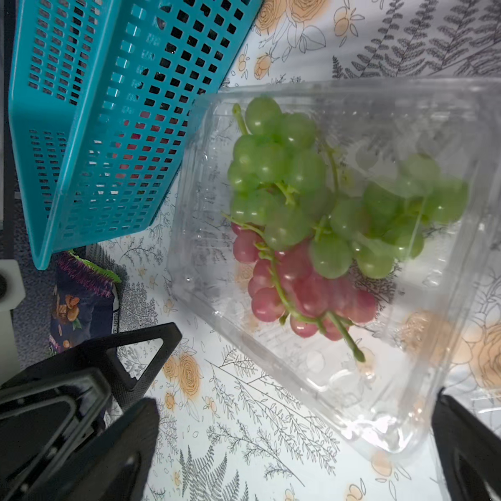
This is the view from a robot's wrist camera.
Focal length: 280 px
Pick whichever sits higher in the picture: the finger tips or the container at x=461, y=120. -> The container at x=461, y=120.
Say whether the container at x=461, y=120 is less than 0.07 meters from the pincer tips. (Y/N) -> N.
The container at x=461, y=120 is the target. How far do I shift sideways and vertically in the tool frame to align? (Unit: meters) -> Right by 0.086 meters / up by 0.080 meters.
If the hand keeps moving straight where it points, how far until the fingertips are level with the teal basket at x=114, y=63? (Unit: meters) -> 0.156 meters.
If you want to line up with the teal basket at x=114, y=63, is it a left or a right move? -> Left.
